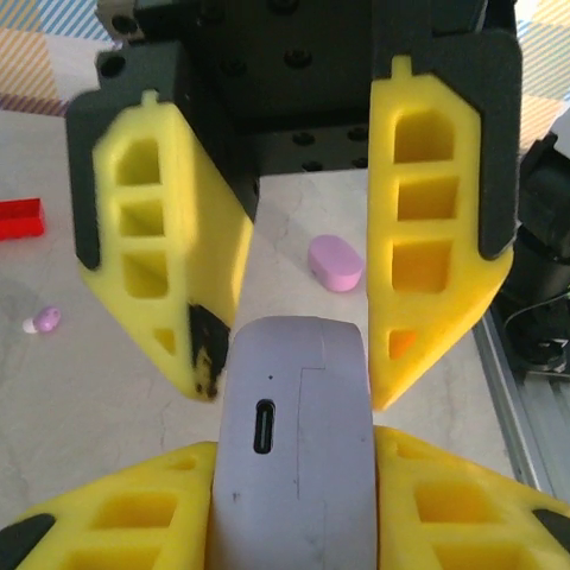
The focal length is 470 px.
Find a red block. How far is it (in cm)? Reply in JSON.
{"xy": [2, 219], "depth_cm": 41.7}
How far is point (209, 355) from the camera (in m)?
0.10
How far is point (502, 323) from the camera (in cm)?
41.0
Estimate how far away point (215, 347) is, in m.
0.11
